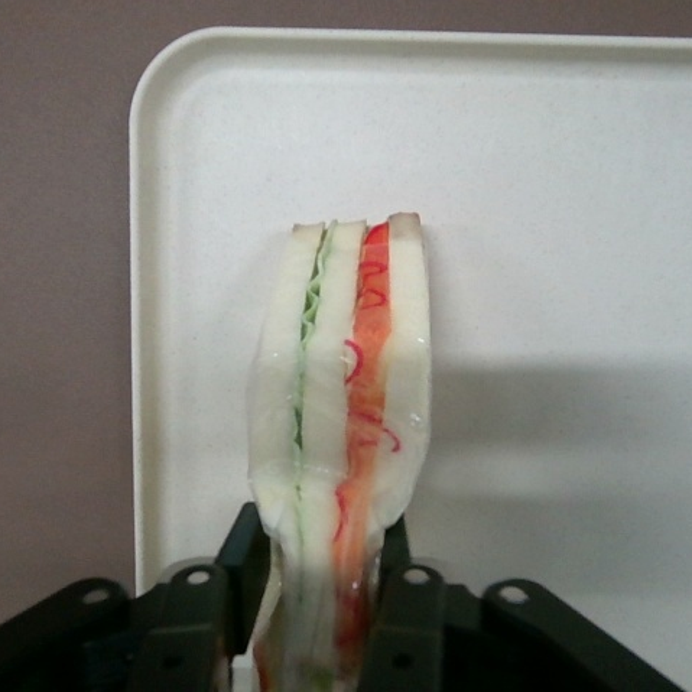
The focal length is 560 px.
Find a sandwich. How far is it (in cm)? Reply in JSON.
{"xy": [344, 373], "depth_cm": 13.5}
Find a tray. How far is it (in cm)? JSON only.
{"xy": [593, 200], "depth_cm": 20.6}
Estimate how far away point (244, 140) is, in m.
0.21
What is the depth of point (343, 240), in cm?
16.8
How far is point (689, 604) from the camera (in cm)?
22.3
